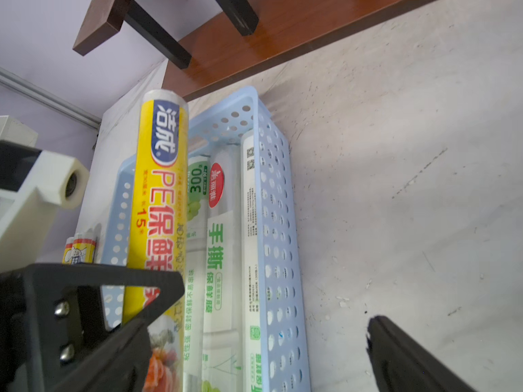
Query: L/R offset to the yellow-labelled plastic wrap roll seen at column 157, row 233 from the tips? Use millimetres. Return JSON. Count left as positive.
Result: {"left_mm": 72}
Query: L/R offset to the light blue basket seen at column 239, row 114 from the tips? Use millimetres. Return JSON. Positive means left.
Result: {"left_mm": 21}
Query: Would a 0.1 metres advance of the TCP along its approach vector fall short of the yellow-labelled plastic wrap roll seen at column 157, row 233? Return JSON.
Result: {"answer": false}
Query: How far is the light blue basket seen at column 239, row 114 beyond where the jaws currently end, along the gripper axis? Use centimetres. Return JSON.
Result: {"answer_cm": 19}
